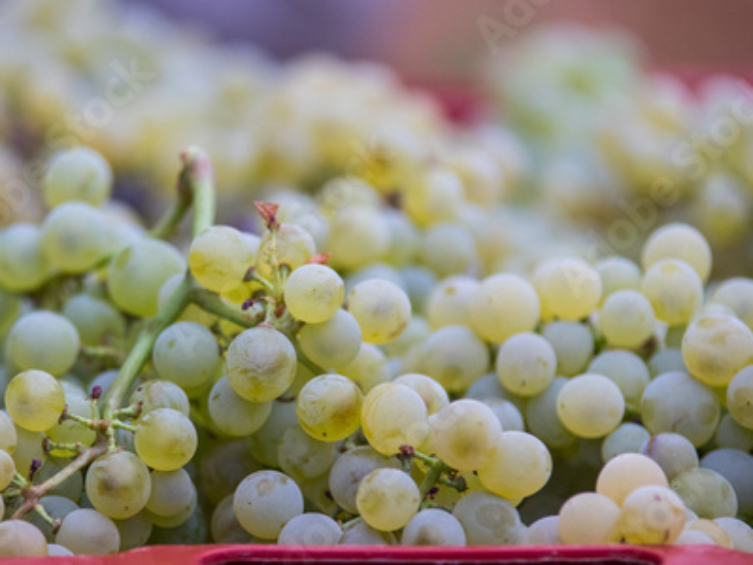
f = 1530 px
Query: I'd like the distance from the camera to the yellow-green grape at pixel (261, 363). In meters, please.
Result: 0.261 m
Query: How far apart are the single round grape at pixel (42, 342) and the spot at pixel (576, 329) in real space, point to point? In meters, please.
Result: 0.101 m
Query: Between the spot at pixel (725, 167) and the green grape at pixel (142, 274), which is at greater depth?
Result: the spot at pixel (725, 167)
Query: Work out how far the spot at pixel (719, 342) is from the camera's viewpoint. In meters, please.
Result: 0.272 m
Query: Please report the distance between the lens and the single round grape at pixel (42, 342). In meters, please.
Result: 0.285 m
